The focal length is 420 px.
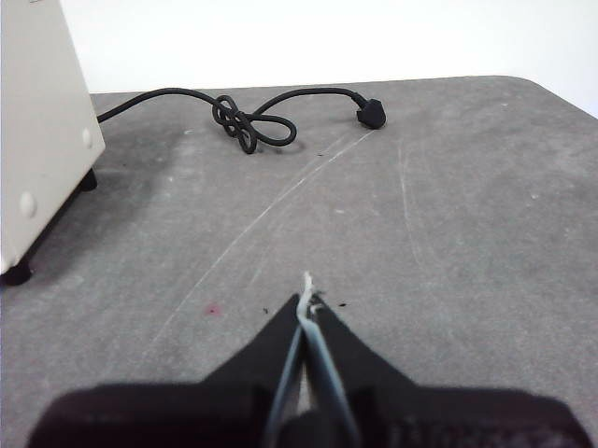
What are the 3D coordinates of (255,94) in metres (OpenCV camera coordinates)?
(-0.082, -0.207, 0.681)

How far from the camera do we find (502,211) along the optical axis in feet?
1.237

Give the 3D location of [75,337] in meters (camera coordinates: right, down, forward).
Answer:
(-0.147, 0.073, 0.269)

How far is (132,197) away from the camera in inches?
16.36

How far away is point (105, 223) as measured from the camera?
1.238 ft

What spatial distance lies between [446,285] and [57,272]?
290 mm

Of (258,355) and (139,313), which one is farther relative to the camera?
(139,313)

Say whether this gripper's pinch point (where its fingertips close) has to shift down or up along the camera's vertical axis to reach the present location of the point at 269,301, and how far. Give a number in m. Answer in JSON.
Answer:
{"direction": "down", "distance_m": 0.029}

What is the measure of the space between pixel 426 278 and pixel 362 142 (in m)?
0.250

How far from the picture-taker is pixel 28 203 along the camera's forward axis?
0.988 ft

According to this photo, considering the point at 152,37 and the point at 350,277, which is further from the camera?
the point at 152,37

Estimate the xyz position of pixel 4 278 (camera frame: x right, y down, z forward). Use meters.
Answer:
(-0.220, 0.041, 0.307)

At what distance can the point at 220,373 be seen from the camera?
0.082m

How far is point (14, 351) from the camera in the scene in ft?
0.854

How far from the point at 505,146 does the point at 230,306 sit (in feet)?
1.244

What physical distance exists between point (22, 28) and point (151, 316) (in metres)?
0.227

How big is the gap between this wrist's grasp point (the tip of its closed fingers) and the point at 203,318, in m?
0.165

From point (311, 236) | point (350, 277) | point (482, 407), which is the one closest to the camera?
point (482, 407)

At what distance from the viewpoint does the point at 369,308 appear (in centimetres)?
28.3

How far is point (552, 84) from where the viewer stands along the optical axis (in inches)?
29.06

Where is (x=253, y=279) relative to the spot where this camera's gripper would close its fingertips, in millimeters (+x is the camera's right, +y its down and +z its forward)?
(-39, 16, 177)

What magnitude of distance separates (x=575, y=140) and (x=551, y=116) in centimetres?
8.1

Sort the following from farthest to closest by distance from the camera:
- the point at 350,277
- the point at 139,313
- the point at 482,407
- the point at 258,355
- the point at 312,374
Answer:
the point at 350,277, the point at 139,313, the point at 312,374, the point at 258,355, the point at 482,407

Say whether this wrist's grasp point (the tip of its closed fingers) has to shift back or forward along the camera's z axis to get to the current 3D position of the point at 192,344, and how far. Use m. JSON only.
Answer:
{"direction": "forward", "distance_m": 0.128}

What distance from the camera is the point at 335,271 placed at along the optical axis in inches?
12.44

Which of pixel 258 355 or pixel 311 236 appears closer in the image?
pixel 258 355

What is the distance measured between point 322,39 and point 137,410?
710 mm
